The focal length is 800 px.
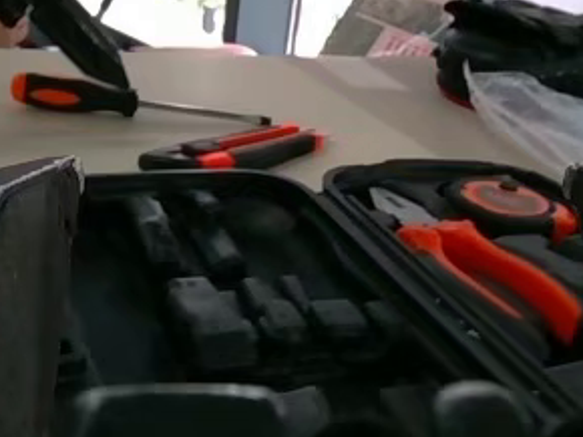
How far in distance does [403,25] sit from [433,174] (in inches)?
25.84

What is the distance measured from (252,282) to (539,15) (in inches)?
19.39

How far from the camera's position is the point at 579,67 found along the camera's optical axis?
0.693m

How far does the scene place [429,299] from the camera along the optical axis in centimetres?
30.7

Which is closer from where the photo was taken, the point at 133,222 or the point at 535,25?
the point at 133,222

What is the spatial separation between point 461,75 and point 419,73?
10.9cm

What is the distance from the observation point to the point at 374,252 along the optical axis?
0.339 meters

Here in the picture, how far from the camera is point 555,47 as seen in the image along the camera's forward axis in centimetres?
69.0

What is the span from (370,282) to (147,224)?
0.098 m

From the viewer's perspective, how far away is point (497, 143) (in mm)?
588

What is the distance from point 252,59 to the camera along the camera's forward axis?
74.5cm

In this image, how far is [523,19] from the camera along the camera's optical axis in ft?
2.223

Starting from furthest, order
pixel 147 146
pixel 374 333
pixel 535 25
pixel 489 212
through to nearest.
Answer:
pixel 535 25 → pixel 147 146 → pixel 489 212 → pixel 374 333

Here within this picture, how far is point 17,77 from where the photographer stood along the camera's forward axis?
509 mm

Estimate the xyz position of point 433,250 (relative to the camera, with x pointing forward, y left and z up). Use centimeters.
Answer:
(35.3, -6.2, -1.3)

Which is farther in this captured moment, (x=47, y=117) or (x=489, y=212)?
(x=47, y=117)

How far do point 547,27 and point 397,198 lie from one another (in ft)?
1.144

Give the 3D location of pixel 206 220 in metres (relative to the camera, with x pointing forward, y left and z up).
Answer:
(0.359, 0.038, 0.000)

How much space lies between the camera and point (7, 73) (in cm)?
58.5

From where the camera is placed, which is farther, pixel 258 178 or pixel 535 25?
pixel 535 25

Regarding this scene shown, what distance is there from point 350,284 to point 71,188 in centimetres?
23.3

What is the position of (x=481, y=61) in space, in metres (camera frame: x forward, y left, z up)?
(0.667, -0.159, 0.133)

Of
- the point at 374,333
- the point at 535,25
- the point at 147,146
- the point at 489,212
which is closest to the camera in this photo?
the point at 374,333
